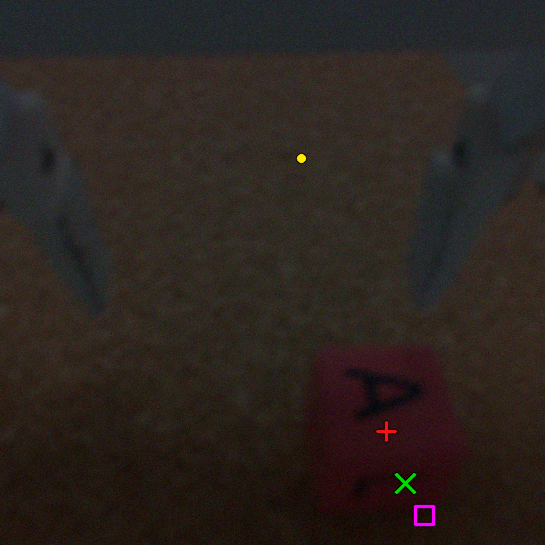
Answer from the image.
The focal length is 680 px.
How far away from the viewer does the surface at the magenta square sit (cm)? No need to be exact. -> I'd estimate 20 centimetres.
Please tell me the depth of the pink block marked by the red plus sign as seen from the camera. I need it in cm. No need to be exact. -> Its depth is about 18 centimetres.
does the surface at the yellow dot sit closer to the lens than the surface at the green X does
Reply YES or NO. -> NO
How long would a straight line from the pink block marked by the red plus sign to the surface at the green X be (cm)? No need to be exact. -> Estimated: 2 centimetres.
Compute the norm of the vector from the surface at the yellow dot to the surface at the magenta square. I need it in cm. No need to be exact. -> Just about 17 centimetres.
